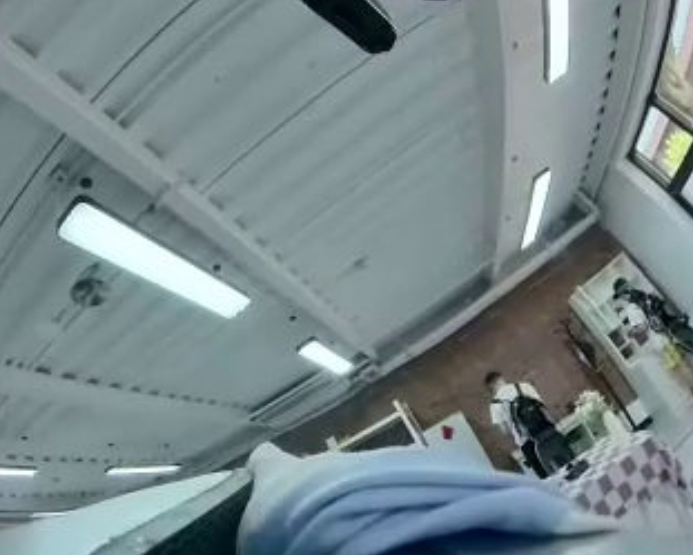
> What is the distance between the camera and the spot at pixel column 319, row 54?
60.8 inches
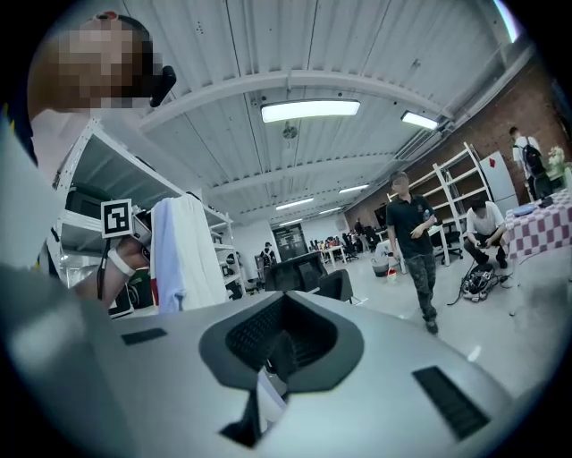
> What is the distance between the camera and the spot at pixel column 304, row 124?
72.8 inches
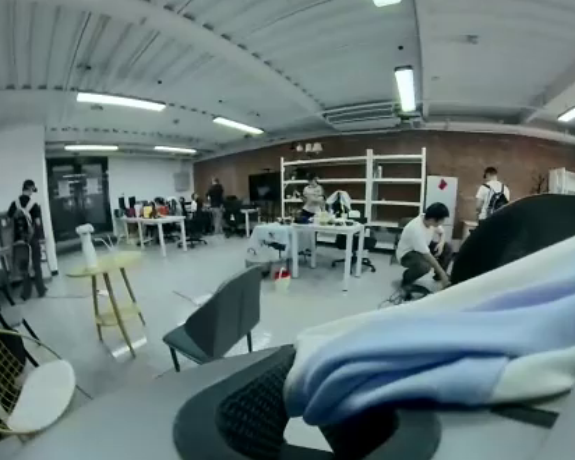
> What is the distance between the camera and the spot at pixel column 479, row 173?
126.7 inches
